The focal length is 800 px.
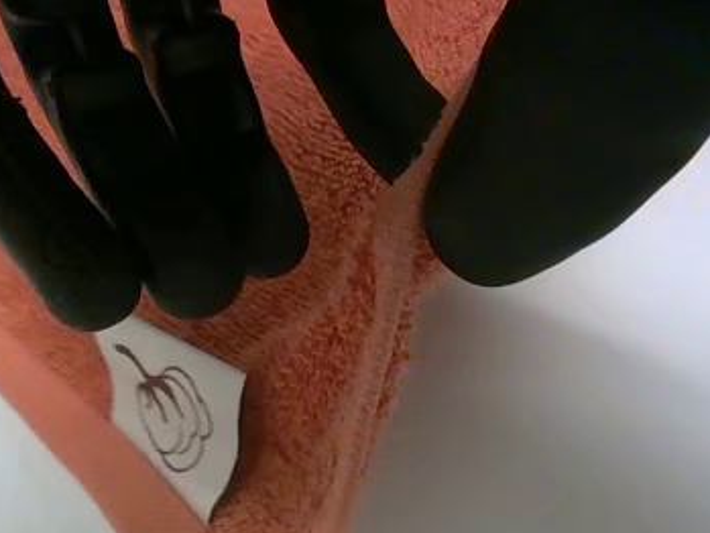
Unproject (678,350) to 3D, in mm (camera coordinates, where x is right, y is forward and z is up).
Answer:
(86, 222, -23)

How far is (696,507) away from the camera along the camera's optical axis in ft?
0.684

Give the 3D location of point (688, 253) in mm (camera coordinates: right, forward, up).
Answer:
(91, 229, 3)

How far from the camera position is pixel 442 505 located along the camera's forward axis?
221 millimetres

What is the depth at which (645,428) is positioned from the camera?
217mm

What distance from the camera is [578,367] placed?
22.5 centimetres

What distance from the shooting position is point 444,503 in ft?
0.726

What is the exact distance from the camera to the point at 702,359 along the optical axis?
0.220m

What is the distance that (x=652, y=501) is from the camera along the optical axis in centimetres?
21.1

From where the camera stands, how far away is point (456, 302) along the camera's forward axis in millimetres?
238

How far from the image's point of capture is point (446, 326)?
0.774ft

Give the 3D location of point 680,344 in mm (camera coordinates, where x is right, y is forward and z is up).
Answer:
(87, 222, -22)
